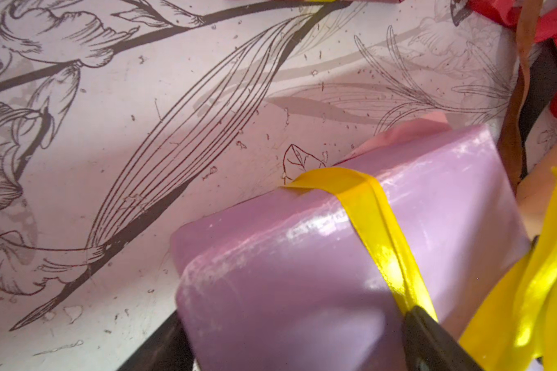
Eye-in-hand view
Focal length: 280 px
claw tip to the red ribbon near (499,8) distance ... 253mm
